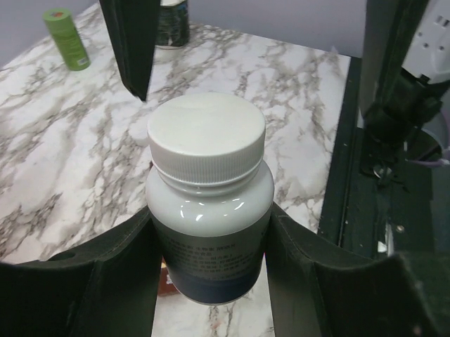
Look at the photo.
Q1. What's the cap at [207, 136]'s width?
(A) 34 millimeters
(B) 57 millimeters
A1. A

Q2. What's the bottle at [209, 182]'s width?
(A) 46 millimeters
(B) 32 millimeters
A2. A

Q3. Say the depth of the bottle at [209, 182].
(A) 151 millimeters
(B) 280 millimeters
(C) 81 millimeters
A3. C

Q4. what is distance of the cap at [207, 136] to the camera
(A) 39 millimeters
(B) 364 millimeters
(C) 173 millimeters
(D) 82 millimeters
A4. D

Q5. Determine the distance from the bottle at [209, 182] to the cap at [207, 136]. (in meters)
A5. 0.014 meters.

